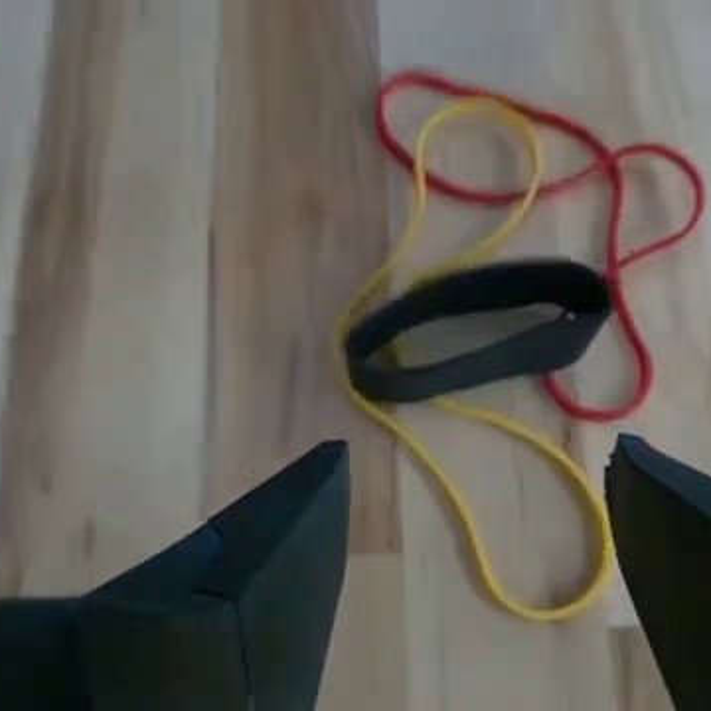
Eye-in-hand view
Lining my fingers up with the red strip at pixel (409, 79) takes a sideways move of 1.5 cm to the left.
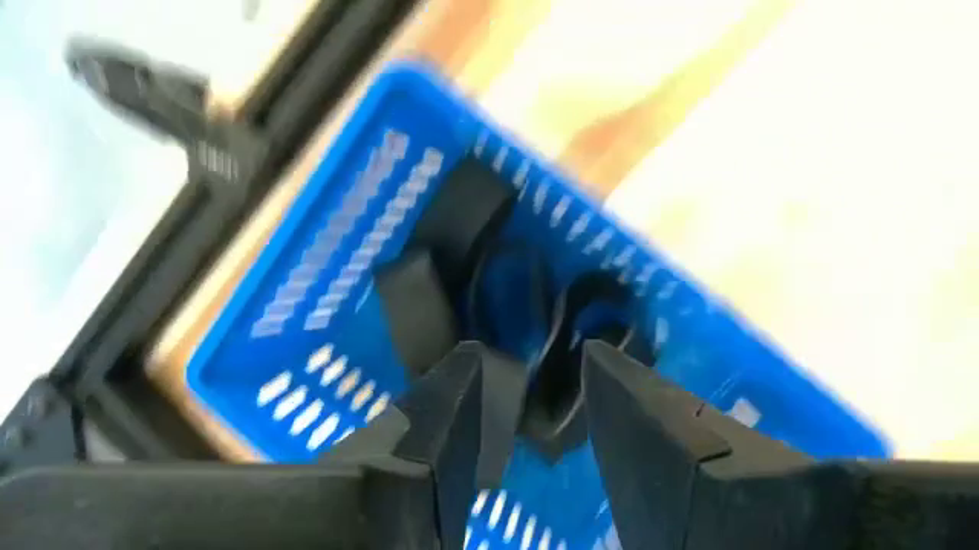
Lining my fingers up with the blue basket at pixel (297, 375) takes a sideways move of 7.6 cm to the left.
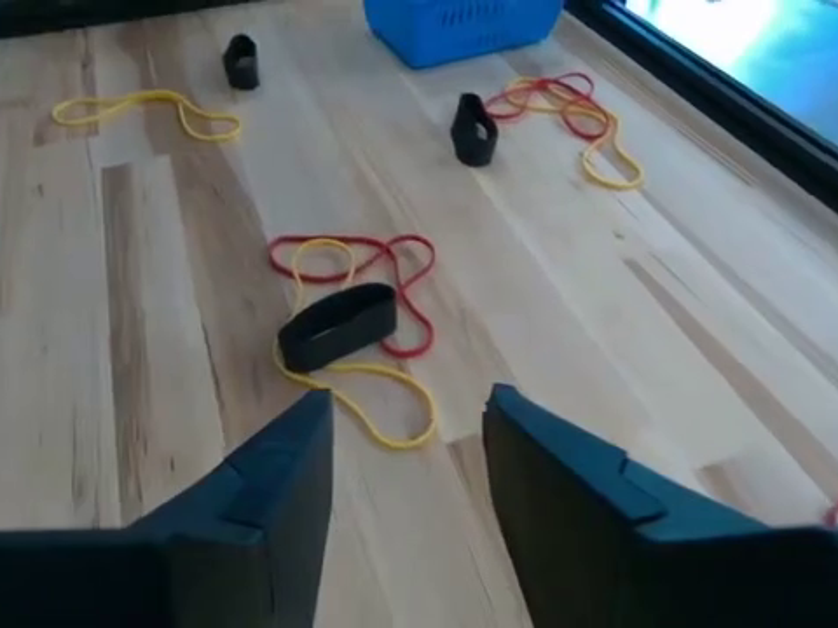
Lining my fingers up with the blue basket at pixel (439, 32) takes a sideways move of 4.6 cm to the right.
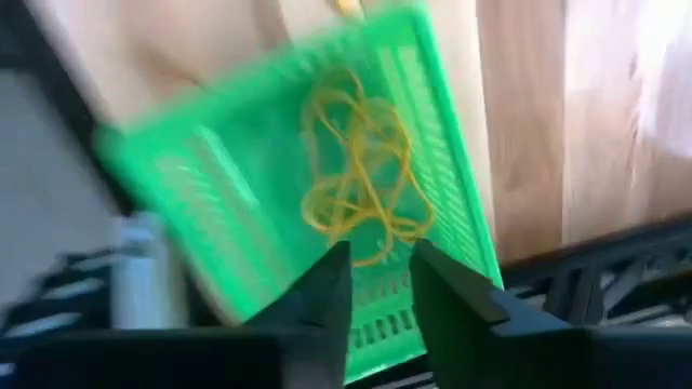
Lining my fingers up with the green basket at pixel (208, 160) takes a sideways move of 7.9 cm to the left.
